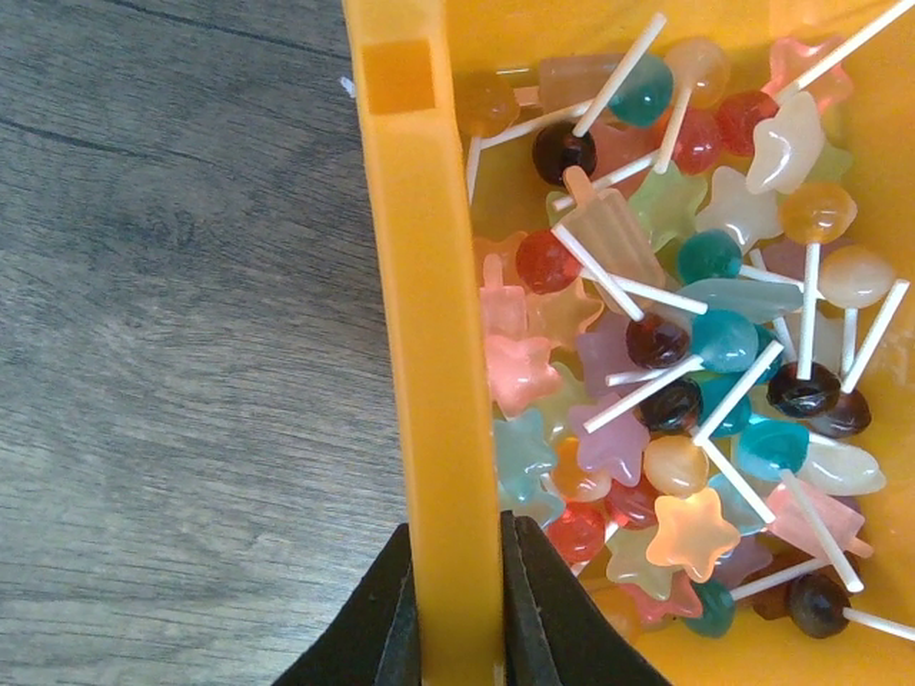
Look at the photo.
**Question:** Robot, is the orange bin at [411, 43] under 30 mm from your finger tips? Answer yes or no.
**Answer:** No.

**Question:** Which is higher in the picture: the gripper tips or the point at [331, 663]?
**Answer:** The gripper tips.

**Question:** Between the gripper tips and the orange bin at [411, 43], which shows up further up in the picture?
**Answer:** The orange bin at [411, 43].

